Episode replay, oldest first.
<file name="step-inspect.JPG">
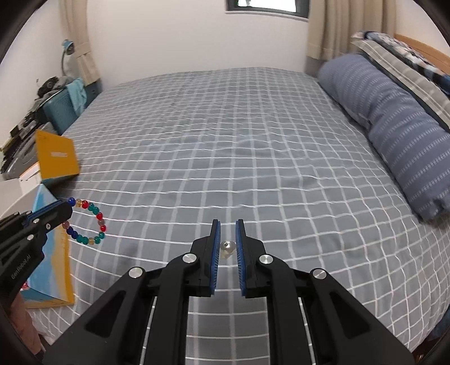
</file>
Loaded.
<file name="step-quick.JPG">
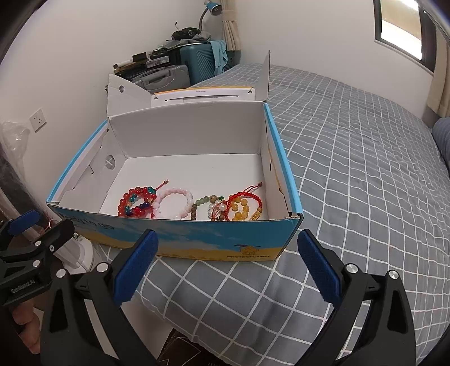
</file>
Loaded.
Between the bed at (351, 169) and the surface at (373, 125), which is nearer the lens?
the bed at (351, 169)
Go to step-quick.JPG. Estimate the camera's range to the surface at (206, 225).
13.8 cm
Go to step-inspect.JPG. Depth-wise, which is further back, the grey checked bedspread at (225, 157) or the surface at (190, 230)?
the grey checked bedspread at (225, 157)
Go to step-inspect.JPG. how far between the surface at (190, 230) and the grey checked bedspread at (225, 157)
20.6 cm
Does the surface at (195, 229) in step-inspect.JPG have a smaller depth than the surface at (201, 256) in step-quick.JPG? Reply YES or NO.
NO
